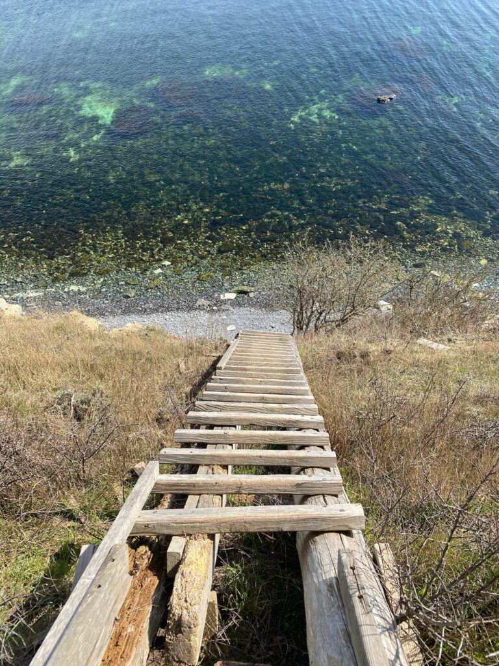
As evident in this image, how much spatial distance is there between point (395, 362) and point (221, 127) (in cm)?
3097

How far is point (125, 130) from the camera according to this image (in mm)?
35281

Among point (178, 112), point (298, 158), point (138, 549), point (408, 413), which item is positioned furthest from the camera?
point (178, 112)

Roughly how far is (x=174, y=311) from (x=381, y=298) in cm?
1053

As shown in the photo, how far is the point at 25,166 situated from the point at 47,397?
96.9ft

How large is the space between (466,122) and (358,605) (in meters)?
43.6

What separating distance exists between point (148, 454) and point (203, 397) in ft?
3.43

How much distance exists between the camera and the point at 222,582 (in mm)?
3471

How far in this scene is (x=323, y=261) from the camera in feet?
58.6

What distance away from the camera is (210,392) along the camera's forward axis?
6055 mm

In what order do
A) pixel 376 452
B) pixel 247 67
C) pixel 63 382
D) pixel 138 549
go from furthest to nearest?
pixel 247 67 > pixel 63 382 > pixel 376 452 > pixel 138 549

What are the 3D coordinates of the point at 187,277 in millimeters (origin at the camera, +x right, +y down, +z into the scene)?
(-3418, -3060, 23484)

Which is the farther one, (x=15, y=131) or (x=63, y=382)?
(x=15, y=131)

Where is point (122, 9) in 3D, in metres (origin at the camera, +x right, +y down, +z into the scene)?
(-18.14, -46.16, 60.88)

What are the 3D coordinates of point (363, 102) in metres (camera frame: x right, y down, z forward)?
(10.50, -21.21, 39.25)

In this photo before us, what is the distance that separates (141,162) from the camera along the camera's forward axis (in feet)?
103

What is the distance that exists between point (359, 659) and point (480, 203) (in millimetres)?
31309

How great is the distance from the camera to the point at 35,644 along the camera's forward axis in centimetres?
295

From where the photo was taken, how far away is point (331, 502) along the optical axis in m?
3.57

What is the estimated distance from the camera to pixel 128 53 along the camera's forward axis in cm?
4853

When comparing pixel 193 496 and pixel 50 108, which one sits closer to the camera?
pixel 193 496

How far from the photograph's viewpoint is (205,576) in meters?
2.82

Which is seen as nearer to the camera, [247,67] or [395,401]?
[395,401]
